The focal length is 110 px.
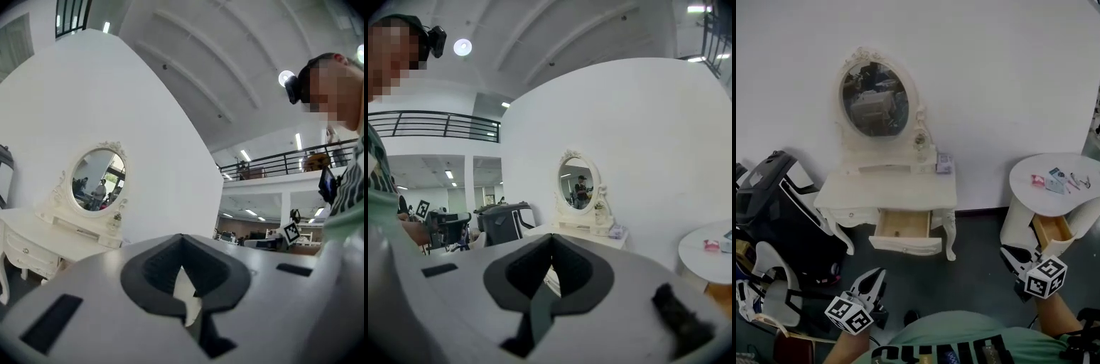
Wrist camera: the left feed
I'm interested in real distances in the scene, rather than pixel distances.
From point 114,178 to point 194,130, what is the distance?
1.34 m

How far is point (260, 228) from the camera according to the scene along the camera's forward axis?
551.9 centimetres

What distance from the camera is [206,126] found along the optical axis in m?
5.07

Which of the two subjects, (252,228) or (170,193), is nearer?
(170,193)

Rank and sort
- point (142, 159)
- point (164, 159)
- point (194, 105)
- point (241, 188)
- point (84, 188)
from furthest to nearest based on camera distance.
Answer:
point (194, 105) > point (241, 188) > point (164, 159) > point (142, 159) > point (84, 188)

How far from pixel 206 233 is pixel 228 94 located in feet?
16.91

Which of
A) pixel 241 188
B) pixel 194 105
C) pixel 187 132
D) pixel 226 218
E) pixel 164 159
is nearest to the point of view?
pixel 164 159

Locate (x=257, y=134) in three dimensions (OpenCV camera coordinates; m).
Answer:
(3.389, -2.167, 4.060)

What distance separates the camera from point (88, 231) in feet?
2.05

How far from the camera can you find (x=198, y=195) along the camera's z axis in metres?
1.49

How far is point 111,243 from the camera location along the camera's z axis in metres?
0.67

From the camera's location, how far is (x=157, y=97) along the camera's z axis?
1255 mm

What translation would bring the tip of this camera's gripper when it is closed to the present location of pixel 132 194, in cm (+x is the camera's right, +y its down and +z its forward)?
(-48.2, 6.7, 86.5)

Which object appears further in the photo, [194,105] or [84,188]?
[194,105]

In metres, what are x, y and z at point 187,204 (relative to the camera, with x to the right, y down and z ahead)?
(0.069, 0.299, 1.362)

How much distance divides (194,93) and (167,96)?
3676mm

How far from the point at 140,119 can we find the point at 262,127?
5.17 m

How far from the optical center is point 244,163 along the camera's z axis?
3.69 m

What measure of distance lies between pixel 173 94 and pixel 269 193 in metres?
5.33

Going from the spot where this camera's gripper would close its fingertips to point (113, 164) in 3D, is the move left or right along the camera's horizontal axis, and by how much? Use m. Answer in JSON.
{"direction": "left", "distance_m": 0.645}

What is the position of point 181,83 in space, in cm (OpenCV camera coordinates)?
(0.4, -416.7, 359.5)

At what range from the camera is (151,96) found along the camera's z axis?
1185 mm

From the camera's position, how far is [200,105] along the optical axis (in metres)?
4.28

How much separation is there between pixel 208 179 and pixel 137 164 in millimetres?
1091

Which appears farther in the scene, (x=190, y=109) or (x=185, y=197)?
(x=190, y=109)

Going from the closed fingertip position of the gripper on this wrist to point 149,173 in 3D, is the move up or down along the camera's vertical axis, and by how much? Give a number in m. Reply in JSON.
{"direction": "up", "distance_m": 0.148}

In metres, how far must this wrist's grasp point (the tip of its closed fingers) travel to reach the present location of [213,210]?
1.71
